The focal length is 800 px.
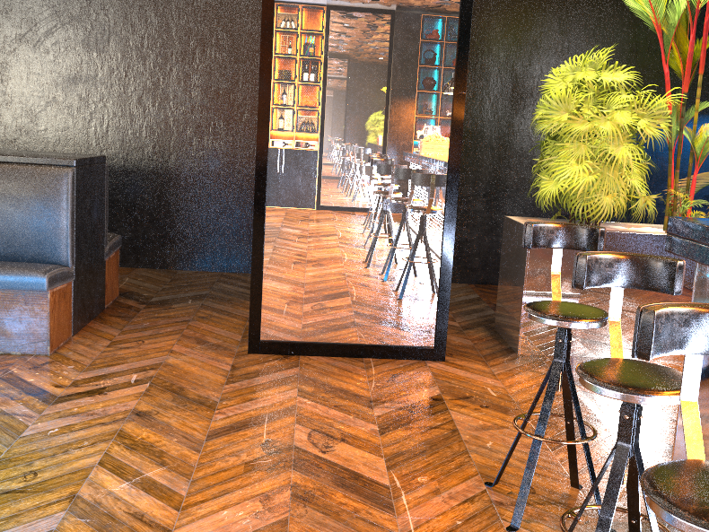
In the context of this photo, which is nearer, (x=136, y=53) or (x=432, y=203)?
(x=432, y=203)

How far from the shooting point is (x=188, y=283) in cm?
708

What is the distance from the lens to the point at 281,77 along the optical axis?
4778mm

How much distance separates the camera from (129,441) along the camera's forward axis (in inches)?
141

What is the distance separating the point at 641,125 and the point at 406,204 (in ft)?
5.18

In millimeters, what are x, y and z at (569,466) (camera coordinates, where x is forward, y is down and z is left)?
(3284, 829, -891)

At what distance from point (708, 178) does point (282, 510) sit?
439 cm

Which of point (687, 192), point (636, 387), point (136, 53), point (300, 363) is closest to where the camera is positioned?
point (636, 387)

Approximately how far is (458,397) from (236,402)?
1211 mm

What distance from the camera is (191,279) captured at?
23.9 feet

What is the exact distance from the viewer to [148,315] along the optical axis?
5867mm

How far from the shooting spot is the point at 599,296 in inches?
210

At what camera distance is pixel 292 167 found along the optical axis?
4870 mm

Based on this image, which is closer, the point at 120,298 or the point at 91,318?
the point at 91,318

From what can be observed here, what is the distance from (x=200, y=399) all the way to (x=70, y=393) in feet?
2.17

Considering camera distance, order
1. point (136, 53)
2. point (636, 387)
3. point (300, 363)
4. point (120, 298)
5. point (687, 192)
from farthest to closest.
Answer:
point (136, 53)
point (120, 298)
point (687, 192)
point (300, 363)
point (636, 387)

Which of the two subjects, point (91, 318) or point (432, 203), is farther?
point (91, 318)

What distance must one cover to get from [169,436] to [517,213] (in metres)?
4.95

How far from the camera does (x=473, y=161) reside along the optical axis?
25.1 ft

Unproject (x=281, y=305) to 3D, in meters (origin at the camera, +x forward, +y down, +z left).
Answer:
(5.01, 0.25, 0.46)

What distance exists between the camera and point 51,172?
4947mm

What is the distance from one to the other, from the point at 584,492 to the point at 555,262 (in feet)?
3.17

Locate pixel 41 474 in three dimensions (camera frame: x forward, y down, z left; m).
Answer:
(3.21, 0.82, 1.24)
